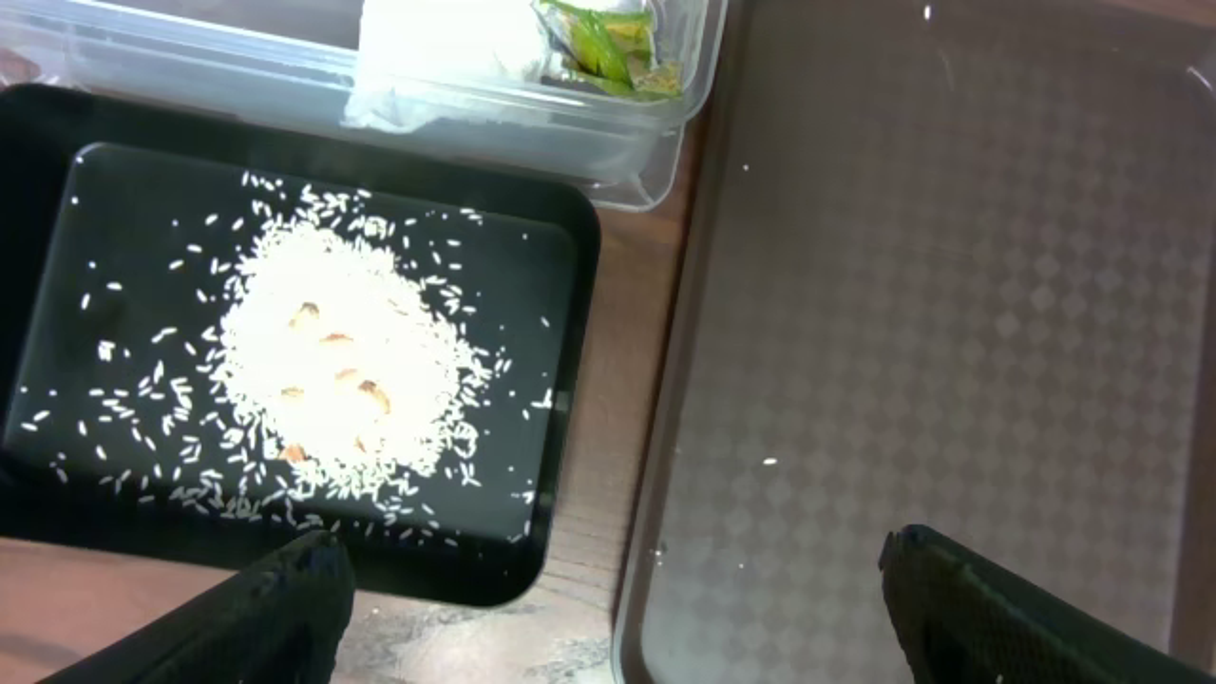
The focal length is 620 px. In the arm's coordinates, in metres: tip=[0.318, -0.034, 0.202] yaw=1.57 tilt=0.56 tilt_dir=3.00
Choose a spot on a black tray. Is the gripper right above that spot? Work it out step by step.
Black tray: pixel (120, 170)
Spot straight below the gripper: (570, 453)
Gap right in the image ≈ -0.224 m
Gap up in the image ≈ 0.136 m
Image right, in the arm's axes = (cos(yaw), sin(yaw)) = (cos(1.57), sin(1.57)) = (0.001, 1.000)
Image up, in the arm's axes = (-sin(yaw), cos(yaw)) = (-1.000, 0.001)
Move = gap right × image right + gap up × image up = -0.224 × (0.001, 1.000) + 0.136 × (-1.000, 0.001) = (-0.136, -0.224) m
New position = tip + move = (0.318, -0.034) + (-0.136, -0.224) = (0.182, -0.258) m
Distance to move = √((-0.136)² + (-0.224)²) = 0.262 m
Lined up (within 0.02 m)? 0.262 ≥ 0.02, so no
